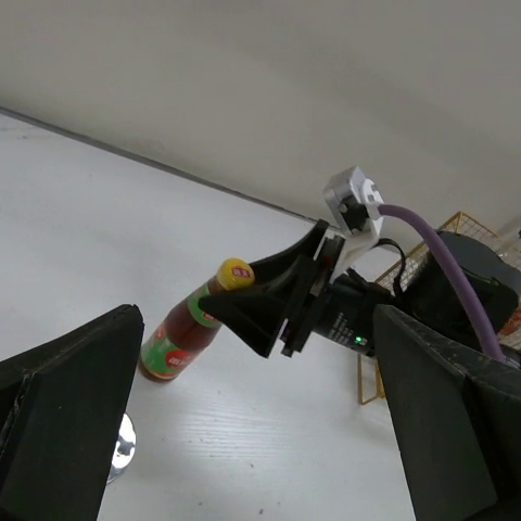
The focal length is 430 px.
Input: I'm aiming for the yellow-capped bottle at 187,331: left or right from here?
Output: For the yellow-capped bottle at 187,331, it's left.
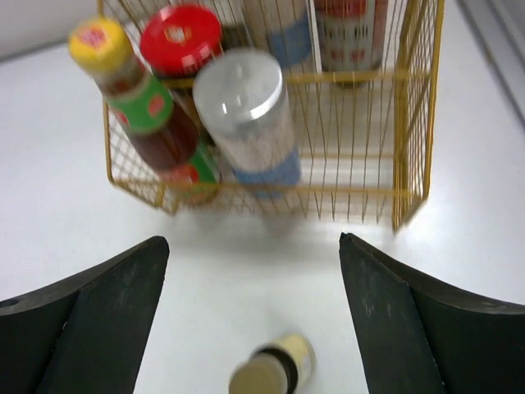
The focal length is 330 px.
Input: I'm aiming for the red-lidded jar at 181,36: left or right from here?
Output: For the red-lidded jar at 181,36, it's left.
